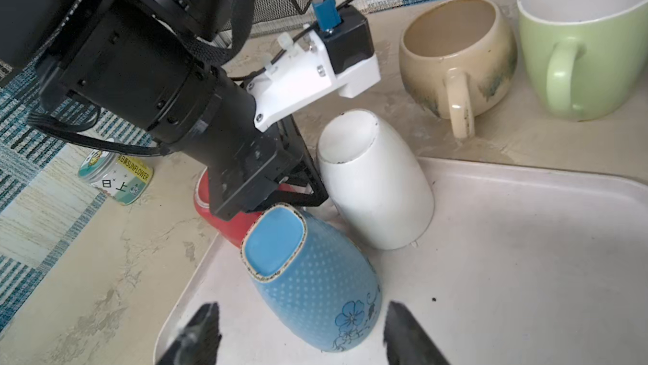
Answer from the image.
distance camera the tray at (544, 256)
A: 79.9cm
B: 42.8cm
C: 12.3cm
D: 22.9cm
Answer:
D
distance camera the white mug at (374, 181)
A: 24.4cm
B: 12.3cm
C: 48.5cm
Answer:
A
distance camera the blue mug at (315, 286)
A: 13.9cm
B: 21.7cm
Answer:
B
